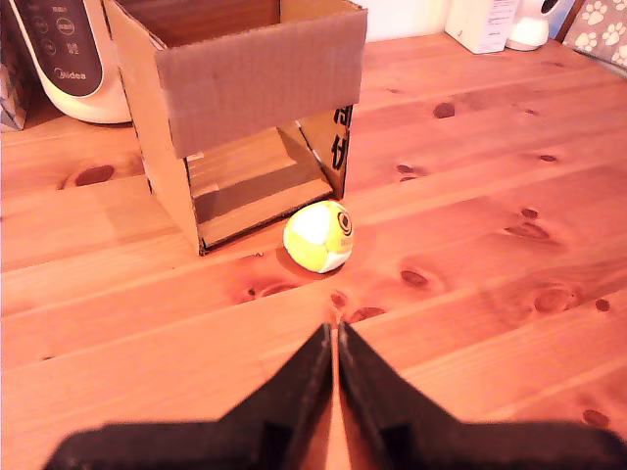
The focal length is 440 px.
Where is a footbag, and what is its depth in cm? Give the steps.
Pixel: (318, 236)
Edge pixels: (308, 206), (330, 271)
Size in the image = sqrt((330 - 308)^2 + (271 - 206)^2) = 69 px
Physical size: about 5.5 cm
Distance from the camera = focal length * physical size / size in the image = 440 * 5.5 / 69 = 35.1 cm
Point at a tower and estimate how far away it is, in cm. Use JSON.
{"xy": [236, 109], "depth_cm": 30.4}
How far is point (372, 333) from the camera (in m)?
0.33
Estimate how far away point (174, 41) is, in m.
0.36
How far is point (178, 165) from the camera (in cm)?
31.3
